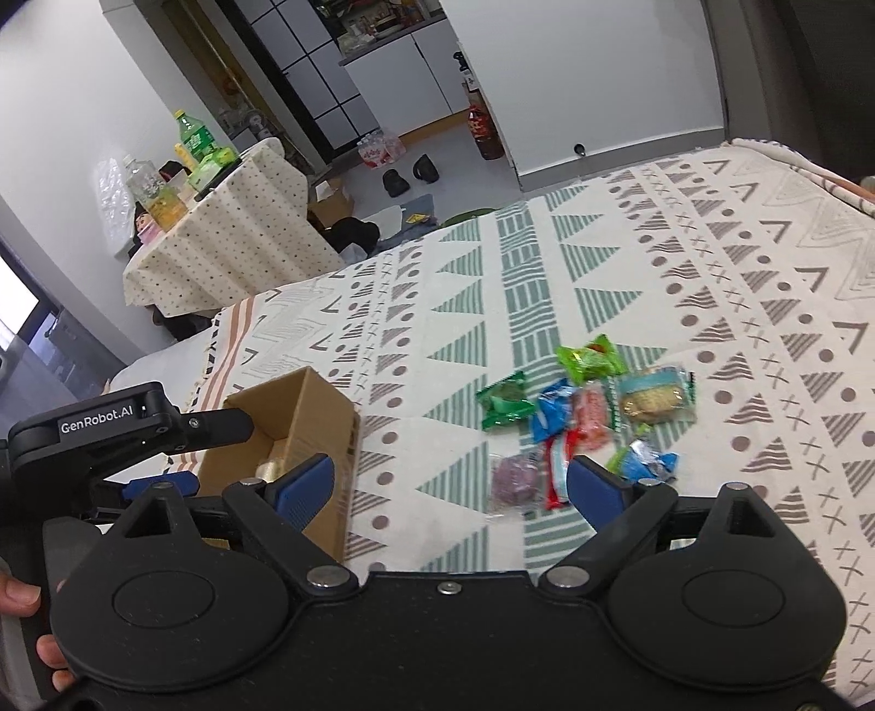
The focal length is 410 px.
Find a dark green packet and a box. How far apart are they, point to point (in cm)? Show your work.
Dark green packet: pixel (505, 402), depth ≈ 36.3 cm
Box: pixel (323, 415), depth ≈ 39.4 cm
Difference across the image ≈ 17.8 cm
Depth difference = 39.4 − 36.3 = 3.1 cm
Distance = √(difference across the image² + depth difference²) = √(17.8² + 3.1²) = 18.1 cm
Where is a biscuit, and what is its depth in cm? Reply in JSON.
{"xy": [656, 398], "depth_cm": 30.8}
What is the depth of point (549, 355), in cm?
41.1
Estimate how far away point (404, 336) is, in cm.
52.6
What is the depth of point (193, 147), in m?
0.84
